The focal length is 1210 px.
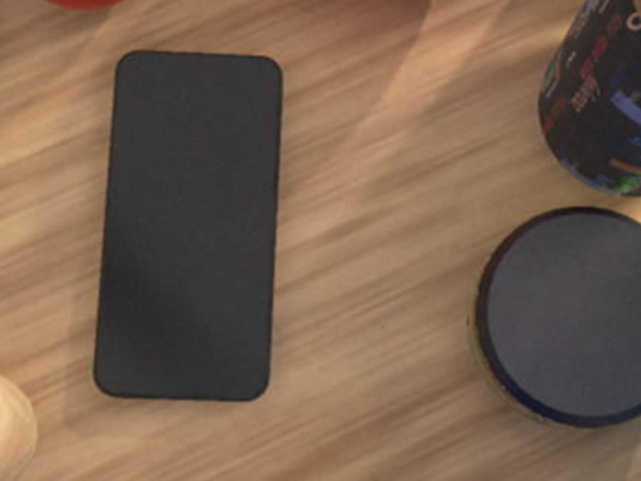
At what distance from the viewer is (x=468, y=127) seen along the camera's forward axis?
0.500 meters

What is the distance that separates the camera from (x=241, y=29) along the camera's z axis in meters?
0.507

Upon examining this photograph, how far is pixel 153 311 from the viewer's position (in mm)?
476

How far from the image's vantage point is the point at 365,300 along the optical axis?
486 mm

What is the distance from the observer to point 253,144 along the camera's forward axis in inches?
19.27

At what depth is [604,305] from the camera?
0.451 metres

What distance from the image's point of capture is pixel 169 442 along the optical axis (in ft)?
1.558

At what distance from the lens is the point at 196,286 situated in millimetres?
478

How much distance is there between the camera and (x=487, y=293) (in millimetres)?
452
